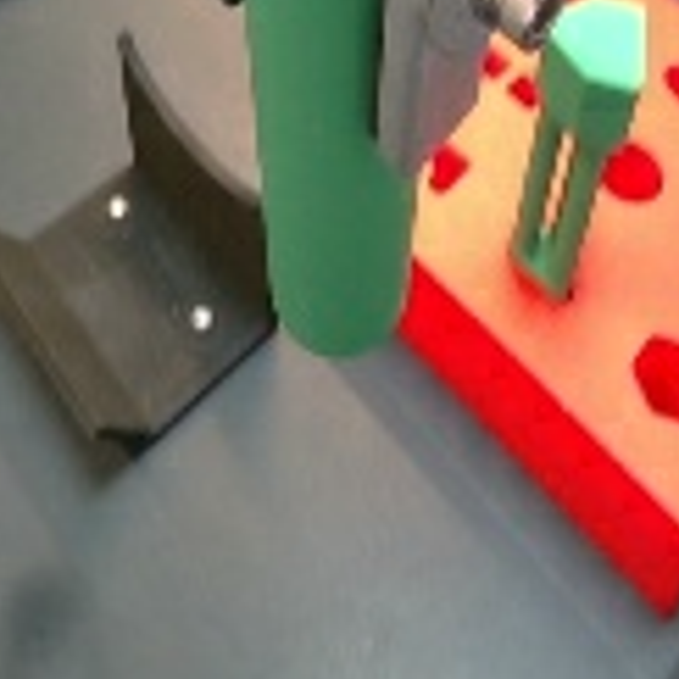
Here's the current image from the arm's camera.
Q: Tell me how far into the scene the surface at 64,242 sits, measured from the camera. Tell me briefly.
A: Depth: 18.0 inches.
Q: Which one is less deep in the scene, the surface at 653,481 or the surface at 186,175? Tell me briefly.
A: The surface at 653,481 is the nearer one.
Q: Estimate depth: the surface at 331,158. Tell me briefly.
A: Somewhere near 5.7 inches.
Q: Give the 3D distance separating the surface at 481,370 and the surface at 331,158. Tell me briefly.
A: The distance is about 10.8 inches.
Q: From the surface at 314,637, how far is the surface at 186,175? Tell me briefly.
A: Estimated: 7.1 inches.
